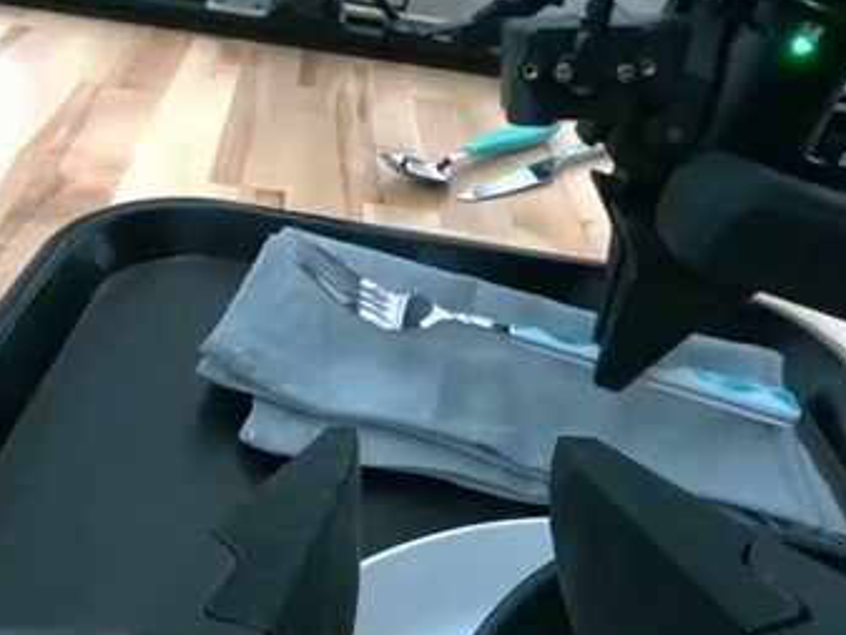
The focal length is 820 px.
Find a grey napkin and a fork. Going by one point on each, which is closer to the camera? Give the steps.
Grey napkin: at (458, 402), depth ≈ 31.5 cm
Fork: at (395, 312), depth ≈ 35.7 cm
Compare the depths: 31.5 < 35.7
Closer: grey napkin
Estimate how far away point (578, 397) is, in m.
0.330
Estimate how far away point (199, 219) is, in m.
0.390
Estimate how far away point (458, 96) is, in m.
0.650
